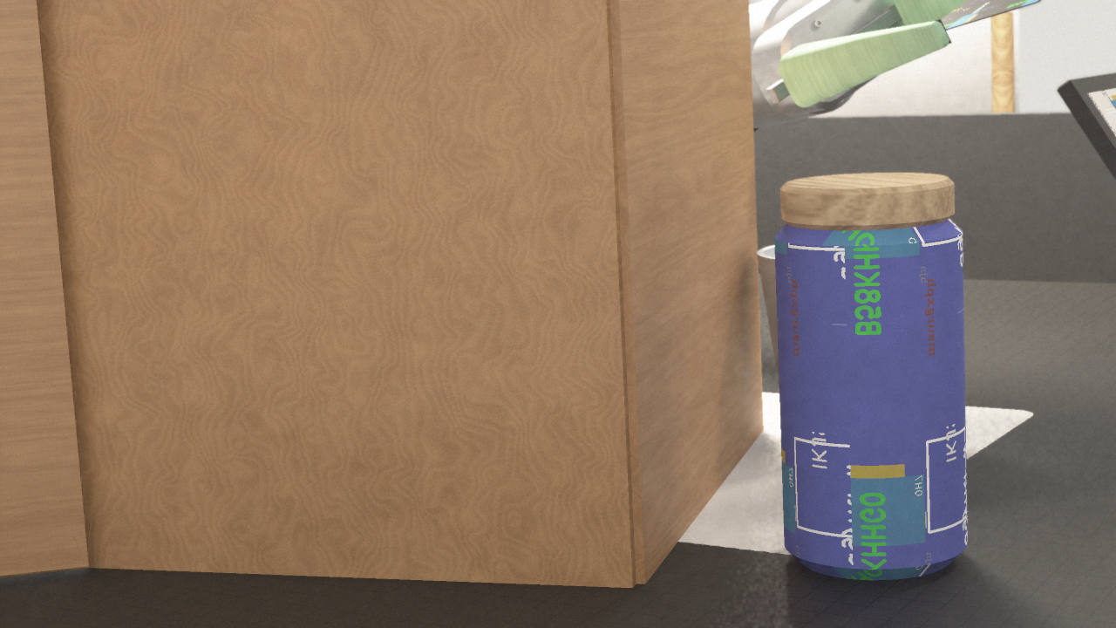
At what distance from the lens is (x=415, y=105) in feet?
2.270

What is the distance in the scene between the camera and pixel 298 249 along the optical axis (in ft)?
2.343

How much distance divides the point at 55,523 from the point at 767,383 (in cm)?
45.1

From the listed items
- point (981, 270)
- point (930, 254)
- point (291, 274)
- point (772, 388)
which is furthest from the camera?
point (981, 270)

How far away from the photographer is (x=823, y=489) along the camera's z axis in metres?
0.691

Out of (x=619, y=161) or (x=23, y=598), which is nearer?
(x=619, y=161)

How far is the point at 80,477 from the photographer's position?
0.750 metres

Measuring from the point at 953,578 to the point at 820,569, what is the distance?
48 millimetres

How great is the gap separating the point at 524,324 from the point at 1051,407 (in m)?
0.383

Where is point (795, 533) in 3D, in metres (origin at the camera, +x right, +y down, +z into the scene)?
(0.089, 0.082, 0.706)

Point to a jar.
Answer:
(872,374)

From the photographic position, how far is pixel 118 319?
2.430 feet

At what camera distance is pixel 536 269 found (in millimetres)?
689

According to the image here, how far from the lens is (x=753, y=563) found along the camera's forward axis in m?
0.724

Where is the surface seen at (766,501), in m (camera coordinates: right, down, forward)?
(0.090, 0.081, 0.812)

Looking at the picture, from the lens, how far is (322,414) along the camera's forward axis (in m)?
0.723

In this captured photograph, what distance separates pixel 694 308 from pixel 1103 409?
28.0 centimetres

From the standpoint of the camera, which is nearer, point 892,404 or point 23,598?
point 892,404
